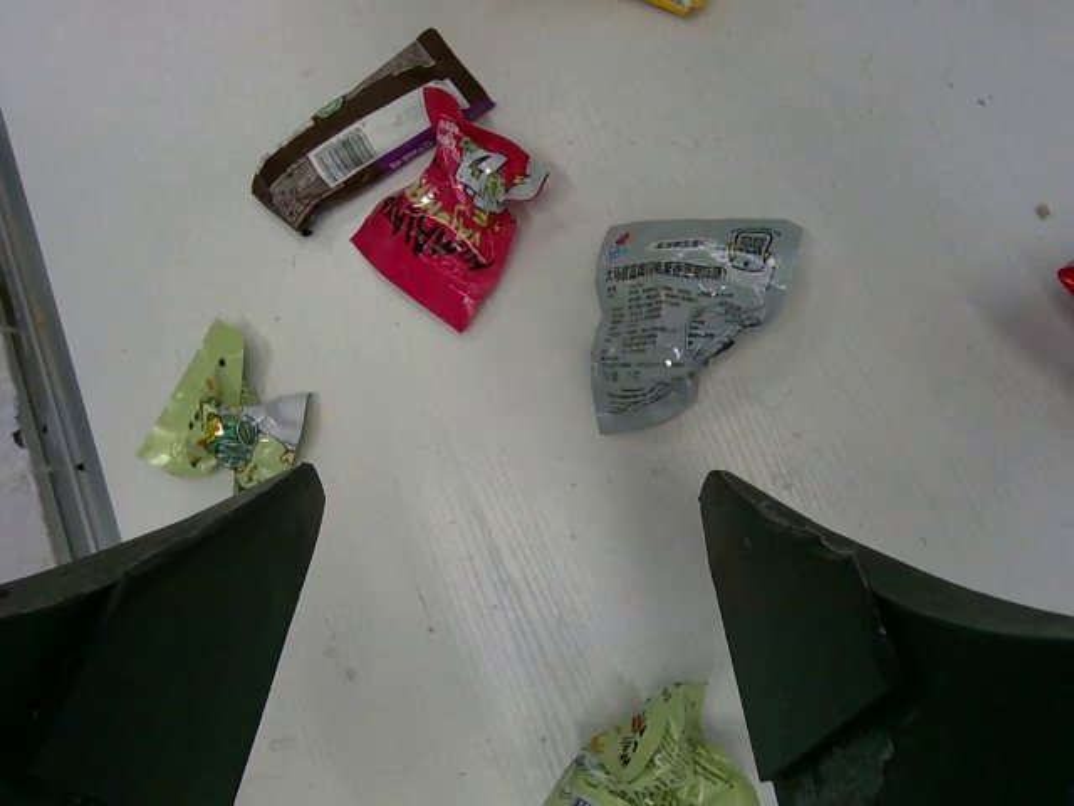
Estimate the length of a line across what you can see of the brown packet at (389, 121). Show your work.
Real size ≈ 12.9 cm
Edge pixels: (270, 210), (464, 66)
Size in pixels = √((464 - 270)² + (210 - 66)²) = 242 px
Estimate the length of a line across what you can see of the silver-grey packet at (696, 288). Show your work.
Real size ≈ 7.9 cm
Edge pixels: (696, 220), (696, 398)
Size in pixels = 398 - 220 = 178 px
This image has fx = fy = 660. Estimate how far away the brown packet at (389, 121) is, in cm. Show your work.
Distance = focal length · real size / size in pixels = 660 · 12.9 / 242 = 35.2 cm
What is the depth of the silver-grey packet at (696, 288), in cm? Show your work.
Distance = focal length · real size / size in pixels = 660 · 7.9 / 178 = 29.3 cm
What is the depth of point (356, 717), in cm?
32.0
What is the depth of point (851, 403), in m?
0.285
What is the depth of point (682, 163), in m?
0.316
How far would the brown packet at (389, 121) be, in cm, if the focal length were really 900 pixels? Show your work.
Distance = focal length · real size / size in pixels = 900 · 12.9 / 242 = 48.0 cm
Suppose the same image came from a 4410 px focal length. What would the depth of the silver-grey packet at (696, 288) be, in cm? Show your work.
Distance = focal length · real size / size in pixels = 4410 · 7.9 / 178 = 195.7 cm
